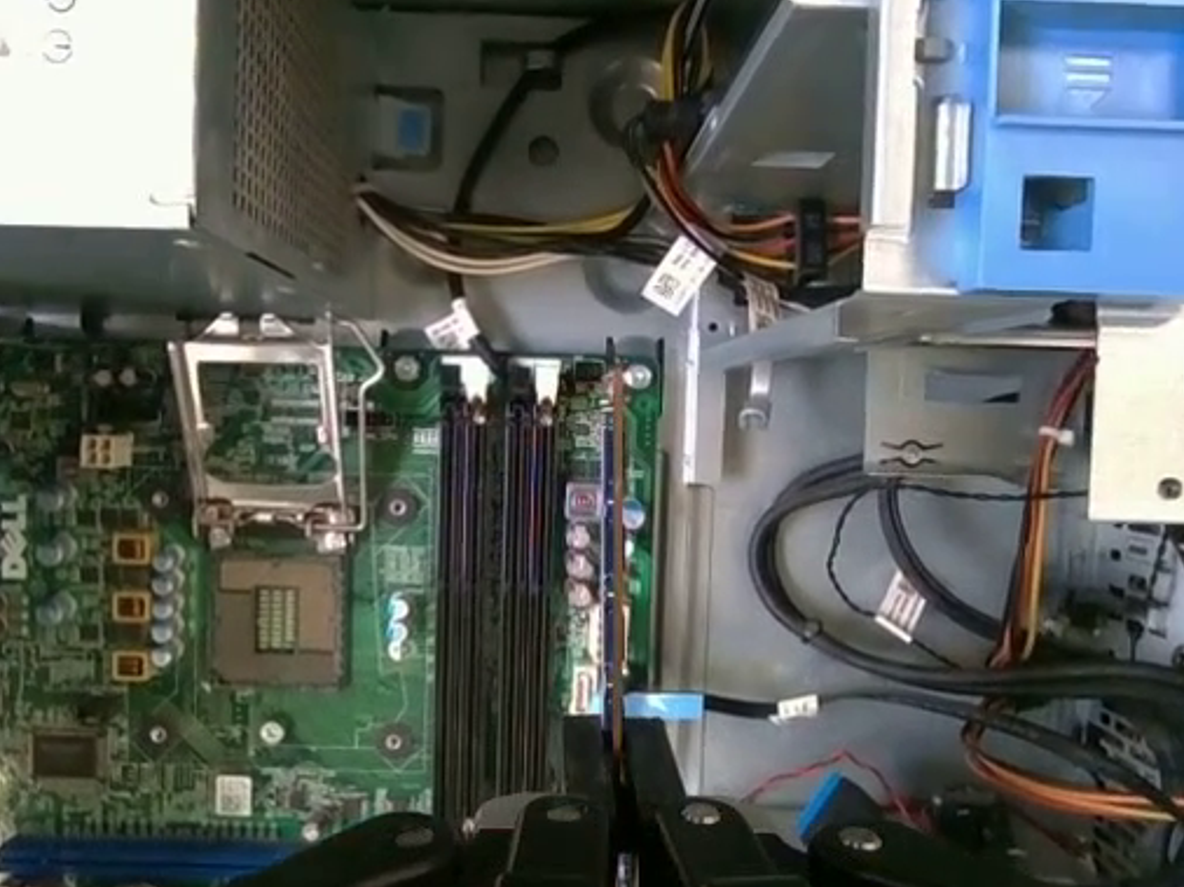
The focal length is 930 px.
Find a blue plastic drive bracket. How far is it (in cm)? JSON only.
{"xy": [1089, 99], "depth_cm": 13.9}
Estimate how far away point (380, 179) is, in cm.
29.3
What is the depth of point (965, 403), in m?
0.25
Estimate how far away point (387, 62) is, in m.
0.29
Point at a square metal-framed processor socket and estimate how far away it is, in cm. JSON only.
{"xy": [279, 602], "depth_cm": 29.0}
